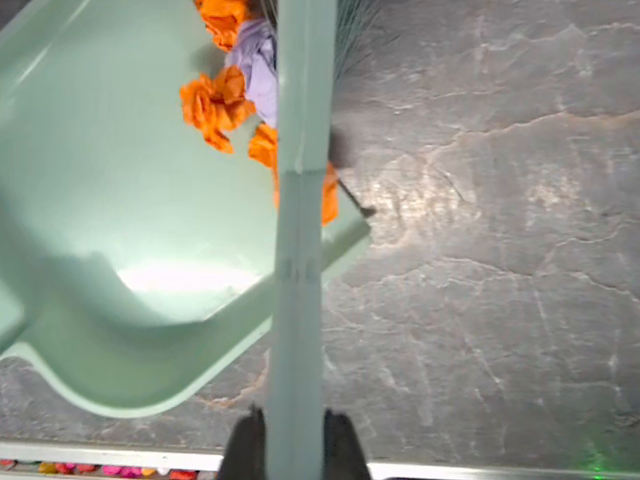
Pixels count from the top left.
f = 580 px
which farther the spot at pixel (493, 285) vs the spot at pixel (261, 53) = The spot at pixel (493, 285)
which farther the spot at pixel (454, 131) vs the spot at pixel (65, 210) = The spot at pixel (65, 210)
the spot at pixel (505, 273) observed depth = 232 mm
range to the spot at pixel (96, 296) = 256 mm
